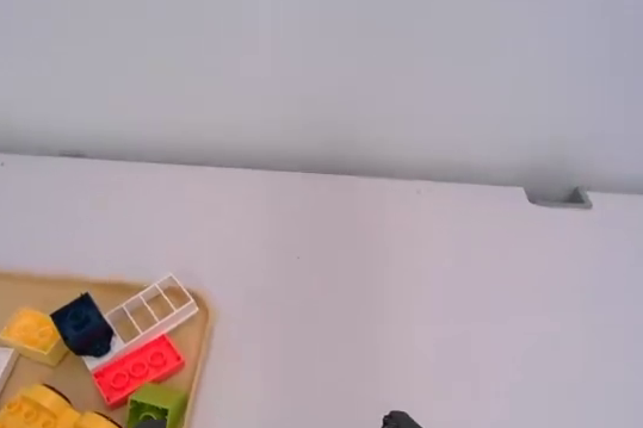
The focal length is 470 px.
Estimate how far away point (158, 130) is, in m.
0.54
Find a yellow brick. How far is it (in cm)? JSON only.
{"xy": [33, 330], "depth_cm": 36.8}
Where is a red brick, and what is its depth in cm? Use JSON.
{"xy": [138, 371], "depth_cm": 35.3}
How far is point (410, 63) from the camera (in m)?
0.46
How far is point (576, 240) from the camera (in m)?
0.47
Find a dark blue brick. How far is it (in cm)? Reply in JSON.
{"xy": [81, 326], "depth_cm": 33.6}
